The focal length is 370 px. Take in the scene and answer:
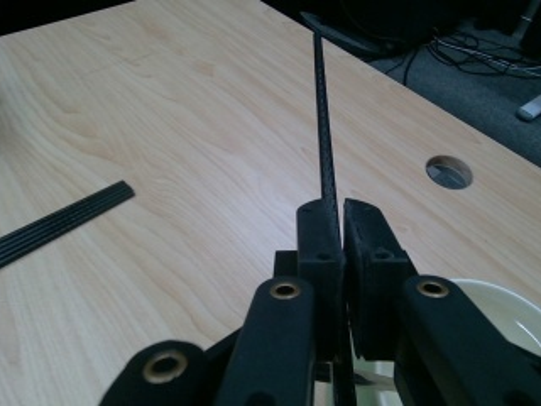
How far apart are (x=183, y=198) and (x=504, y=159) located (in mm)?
343

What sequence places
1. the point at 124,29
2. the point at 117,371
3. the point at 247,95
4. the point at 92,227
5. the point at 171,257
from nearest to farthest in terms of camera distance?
the point at 117,371 → the point at 171,257 → the point at 92,227 → the point at 247,95 → the point at 124,29

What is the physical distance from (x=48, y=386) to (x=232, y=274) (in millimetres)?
141

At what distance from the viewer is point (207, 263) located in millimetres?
312

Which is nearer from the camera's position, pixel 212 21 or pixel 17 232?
pixel 17 232

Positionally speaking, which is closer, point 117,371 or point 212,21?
point 117,371

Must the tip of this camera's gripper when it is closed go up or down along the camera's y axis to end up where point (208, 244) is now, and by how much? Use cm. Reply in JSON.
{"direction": "down", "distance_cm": 2.9}

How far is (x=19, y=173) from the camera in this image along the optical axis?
0.378m

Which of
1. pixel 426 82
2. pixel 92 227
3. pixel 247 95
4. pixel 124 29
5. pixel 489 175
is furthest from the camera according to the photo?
pixel 426 82

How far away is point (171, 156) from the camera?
1.278 feet

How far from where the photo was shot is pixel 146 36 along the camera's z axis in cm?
54.3

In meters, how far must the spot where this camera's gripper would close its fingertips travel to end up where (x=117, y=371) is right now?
0.223

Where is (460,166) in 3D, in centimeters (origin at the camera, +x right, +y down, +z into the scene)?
(20.7, -4.0, 38.2)

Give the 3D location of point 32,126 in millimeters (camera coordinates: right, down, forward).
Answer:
(-257, -84, 422)

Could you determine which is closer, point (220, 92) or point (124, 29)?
point (220, 92)

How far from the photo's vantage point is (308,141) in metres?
0.403

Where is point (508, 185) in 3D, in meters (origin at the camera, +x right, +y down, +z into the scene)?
(0.247, -0.018, 0.360)

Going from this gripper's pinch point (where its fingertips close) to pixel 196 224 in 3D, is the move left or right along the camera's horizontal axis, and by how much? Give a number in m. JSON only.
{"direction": "left", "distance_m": 0.084}

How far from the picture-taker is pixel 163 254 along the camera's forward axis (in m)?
0.318

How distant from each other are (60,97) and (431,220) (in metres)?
0.439

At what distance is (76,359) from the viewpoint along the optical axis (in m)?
0.268

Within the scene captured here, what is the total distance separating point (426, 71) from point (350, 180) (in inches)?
60.89

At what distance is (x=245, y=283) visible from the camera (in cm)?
30.0

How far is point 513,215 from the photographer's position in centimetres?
33.6

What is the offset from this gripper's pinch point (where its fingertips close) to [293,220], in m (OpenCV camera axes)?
(0.003, 0.010, 0.226)

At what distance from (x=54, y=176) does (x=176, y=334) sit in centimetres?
21.0

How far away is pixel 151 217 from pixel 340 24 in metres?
1.585
